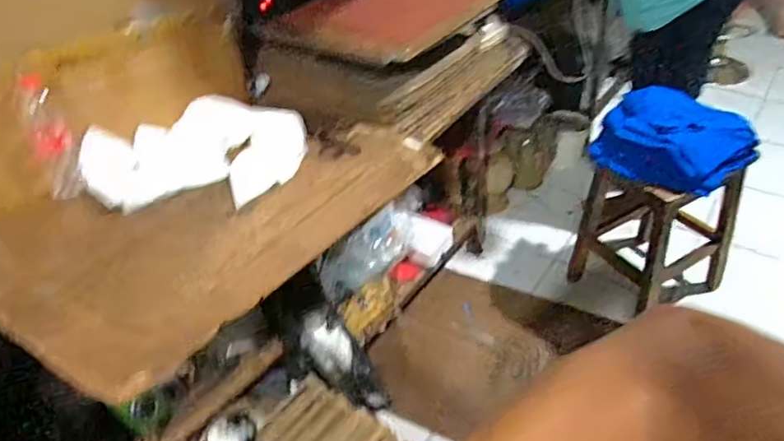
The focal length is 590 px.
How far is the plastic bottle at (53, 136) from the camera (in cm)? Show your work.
Endpoints: (26, 74), (75, 197)
True size ≈ 24.9 cm
Size in the image = sqrt((75 - 26)^2 + (197 - 74)^2) = 132 px
Depth = focal length * true size / size in the image = 590 * 24.9 / 132 = 111.3 cm
